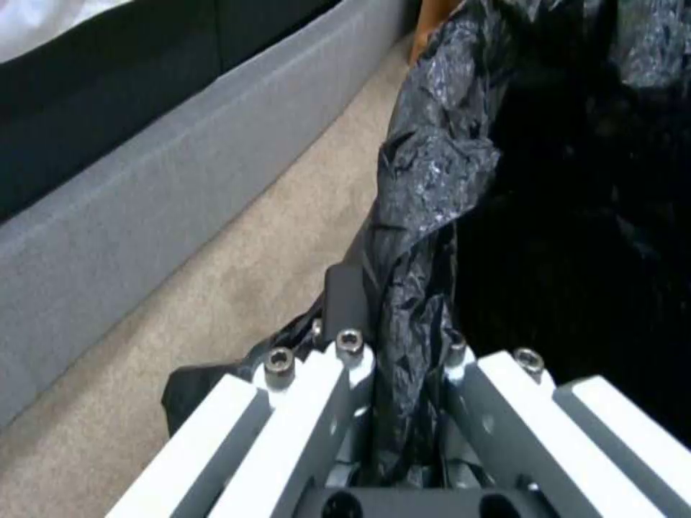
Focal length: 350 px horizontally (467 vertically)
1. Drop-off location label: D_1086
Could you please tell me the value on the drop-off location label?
The drop-off location label is D_1086.
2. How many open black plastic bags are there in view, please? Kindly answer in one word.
One
3. The black bag at pixel x=418, y=237 closer than 0.047 m to the lens?
No.
4. Is pixel x=288, y=133 in excess of 1 m from the lens?
No.
5. Estimate the depth separation of pixel x=98, y=93 relative to pixel x=14, y=72.
0.070 m.
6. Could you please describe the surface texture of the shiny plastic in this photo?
The plastic is wrinkled and crinkly, with many small glossy highlights.
7. Work out how far pixel x=65, y=398 is from the camera's viewpoint.
0.431 m.
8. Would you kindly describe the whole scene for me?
A gripper with white and grey arms reaches toward the edge of an open black plastic bag. The bag sits on a beige carpet, next to a long piece of furniture with a grey fabric base and a black section above it.
